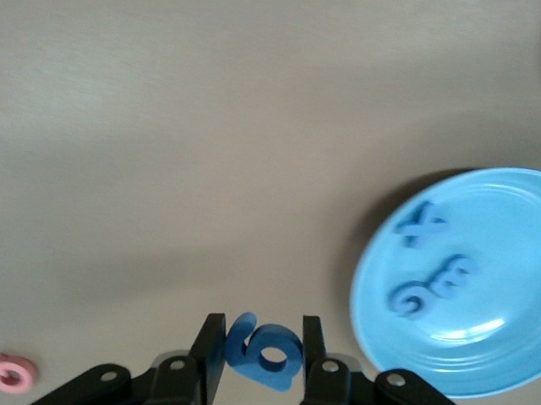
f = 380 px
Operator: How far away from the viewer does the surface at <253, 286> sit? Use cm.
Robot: The range from the camera to the surface at <253, 286> is 30.1 centimetres.
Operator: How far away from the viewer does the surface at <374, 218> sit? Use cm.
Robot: The range from the camera to the surface at <374, 218> is 28.2 centimetres.
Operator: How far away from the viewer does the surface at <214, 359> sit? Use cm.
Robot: The range from the camera to the surface at <214, 359> is 13.7 centimetres.
